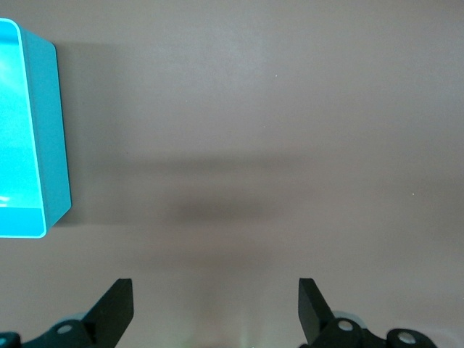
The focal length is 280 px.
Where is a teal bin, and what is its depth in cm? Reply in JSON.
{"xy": [26, 197], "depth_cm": 52.5}
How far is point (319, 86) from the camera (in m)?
0.493
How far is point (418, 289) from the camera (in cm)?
61.3
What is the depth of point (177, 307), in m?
0.604
